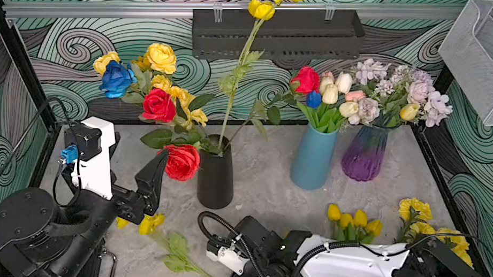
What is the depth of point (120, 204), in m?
0.475
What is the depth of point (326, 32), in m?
0.968
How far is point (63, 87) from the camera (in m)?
1.179
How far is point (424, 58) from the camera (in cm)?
110.6
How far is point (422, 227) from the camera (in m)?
0.941
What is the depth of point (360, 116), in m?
0.860
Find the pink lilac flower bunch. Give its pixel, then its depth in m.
(394, 93), 0.906 m
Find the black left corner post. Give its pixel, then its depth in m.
(24, 68), 1.087 m
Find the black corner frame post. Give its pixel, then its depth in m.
(436, 92), 0.875 m
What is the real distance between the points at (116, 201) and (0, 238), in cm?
14.4
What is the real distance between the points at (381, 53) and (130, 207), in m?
0.915
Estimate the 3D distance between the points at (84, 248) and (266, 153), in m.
0.788
